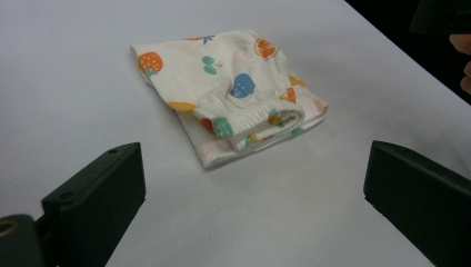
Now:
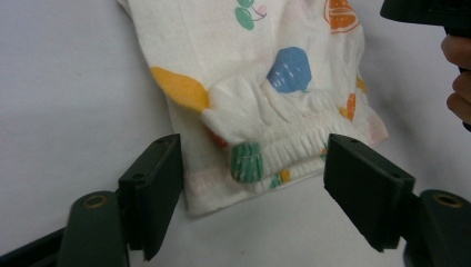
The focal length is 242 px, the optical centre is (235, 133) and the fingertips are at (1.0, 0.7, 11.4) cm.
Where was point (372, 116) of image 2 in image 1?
[314, 98]
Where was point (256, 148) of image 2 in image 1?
[225, 120]
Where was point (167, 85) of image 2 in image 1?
[176, 106]
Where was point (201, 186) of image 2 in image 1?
[205, 149]
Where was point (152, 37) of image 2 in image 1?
[164, 90]
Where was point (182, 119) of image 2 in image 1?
[188, 123]
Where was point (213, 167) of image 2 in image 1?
[210, 140]
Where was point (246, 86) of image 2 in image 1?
[214, 97]
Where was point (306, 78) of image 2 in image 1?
[252, 86]
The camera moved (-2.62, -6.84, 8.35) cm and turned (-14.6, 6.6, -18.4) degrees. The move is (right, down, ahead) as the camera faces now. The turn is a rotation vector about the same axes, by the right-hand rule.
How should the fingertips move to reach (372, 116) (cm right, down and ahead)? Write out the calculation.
In image 1: (314, 98)
Lens distortion: small
Without the rotation = (314, 98) rotated by (14.6, -6.6, 18.4) degrees = (305, 58)
Shift in x = 305 − 372 = -67 px
Pixels from centre = 305 − 235 = 70 px
Depth = (focal length × move right − pixels from centre × move ahead) ÷ shift = (242 × (-2.62) − 70 × 8.35) ÷ (-67) = (-634.04 − 584.5) ÷ (-67) = -1218.54 ÷ (-67) = 18.2 cm
Right of the camera = (x − centre x) × depth ÷ focal length = (372 − 235) × 18.2 ÷ 242 = 10.3 cm
Down from the camera = (y − centre y) × depth ÷ focal length = (116 − 133) × 18.2 ÷ 242 = -1.3 cm
From the fingertips = (right, down, depth) − fingertips = (10.3, -1.3, 18.2) − (1.0, 0.7, 11.4) = (9.3, -2.0, 6.8) cm
Between the fingers? no
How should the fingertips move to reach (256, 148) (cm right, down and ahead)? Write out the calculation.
In image 1: (225, 120)
Lens distortion: small
Without the rotation = (225, 120) rotated by (14.6, -6.6, 18.4) degrees = (211, 49)
Shift in y = 49 − 148 = -99 px
Pixels from centre = 49 − 133 = -84 px
Depth = (focal length × move down − pixels from centre × move ahead) ÷ shift = (242 × (-6.84) − (-84) × 8.35) ÷ (-99) = (-1655.28 − (-701.4)) ÷ (-99) = -953.88 ÷ (-99) = 9.6 cm
Right of the camera = (x − centre x) × depth ÷ focal length = (256 − 235) × 9.6 ÷ 242 = 0.8 cm
Down from the camera = (y − centre y) × depth ÷ focal length = (148 − 133) × 9.6 ÷ 242 = 0.6 cm
From the fingertips = (right, down, depth) − fingertips = (0.8, 0.6, 9.6) − (1.0, 0.7, 11.4) = (-0.2, -0.1, -1.8) cm
Between the fingers? yes
